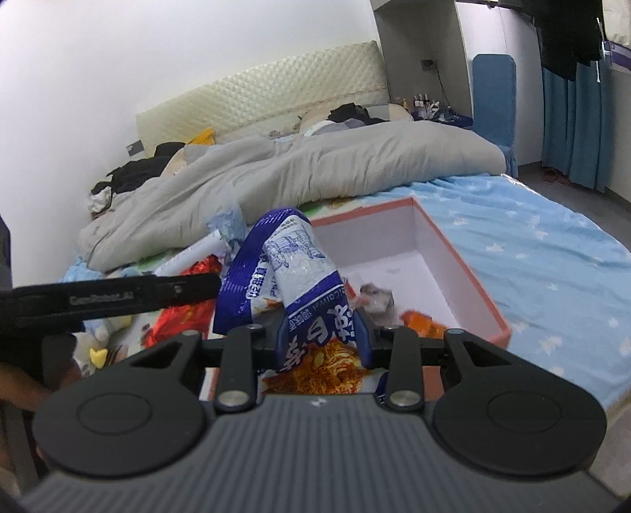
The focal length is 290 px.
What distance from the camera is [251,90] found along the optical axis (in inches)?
68.83

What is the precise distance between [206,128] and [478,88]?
1804 mm

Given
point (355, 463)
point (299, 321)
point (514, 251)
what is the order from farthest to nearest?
point (514, 251), point (299, 321), point (355, 463)

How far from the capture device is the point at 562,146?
1520 mm

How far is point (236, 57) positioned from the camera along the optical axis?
1.68 meters

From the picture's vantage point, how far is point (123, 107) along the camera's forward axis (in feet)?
5.60

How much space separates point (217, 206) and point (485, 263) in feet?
2.27

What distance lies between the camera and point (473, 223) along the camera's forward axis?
0.58 m

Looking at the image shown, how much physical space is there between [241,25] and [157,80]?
0.73 metres

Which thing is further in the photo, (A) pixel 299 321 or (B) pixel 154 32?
(B) pixel 154 32

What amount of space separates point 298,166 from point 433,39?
1648 mm

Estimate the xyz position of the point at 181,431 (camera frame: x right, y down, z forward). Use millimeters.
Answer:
(-26, 35, 43)

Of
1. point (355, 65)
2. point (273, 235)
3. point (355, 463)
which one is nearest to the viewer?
point (355, 463)

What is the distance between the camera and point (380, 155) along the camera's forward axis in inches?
31.74

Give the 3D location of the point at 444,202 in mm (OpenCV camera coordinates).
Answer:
(311, -105, 677)

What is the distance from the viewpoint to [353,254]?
0.56m

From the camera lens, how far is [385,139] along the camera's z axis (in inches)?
34.58

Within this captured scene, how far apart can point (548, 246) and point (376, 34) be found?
193.7 cm

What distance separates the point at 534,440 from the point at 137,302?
160mm

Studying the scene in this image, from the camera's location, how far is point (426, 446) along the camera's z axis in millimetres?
41

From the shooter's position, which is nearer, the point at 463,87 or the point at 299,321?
the point at 299,321

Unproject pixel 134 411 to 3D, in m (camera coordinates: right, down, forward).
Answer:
(-0.039, 0.035, 0.045)

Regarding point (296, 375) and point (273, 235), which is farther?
point (273, 235)
